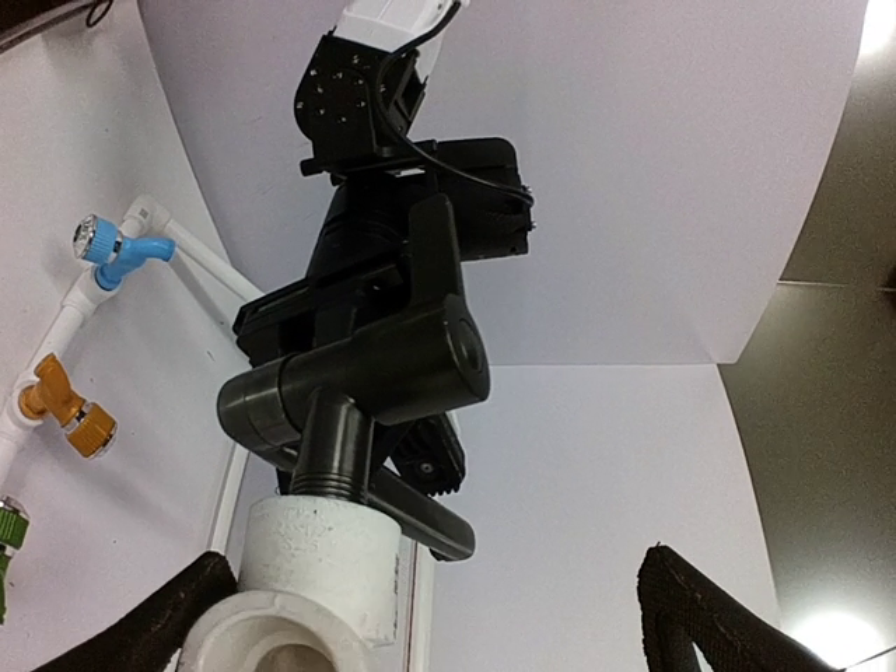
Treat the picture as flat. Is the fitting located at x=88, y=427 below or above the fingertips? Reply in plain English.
The fitting located at x=88, y=427 appears above the fingertips in the picture.
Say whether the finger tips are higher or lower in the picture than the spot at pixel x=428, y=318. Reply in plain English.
In the picture, the finger tips appear lower than the spot at pixel x=428, y=318.
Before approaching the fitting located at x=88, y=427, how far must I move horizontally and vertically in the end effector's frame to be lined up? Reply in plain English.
You'd move 25.0 centimetres left and 9.4 centimetres down.
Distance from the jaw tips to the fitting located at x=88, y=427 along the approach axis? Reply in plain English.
15.9 centimetres from the fingertips.
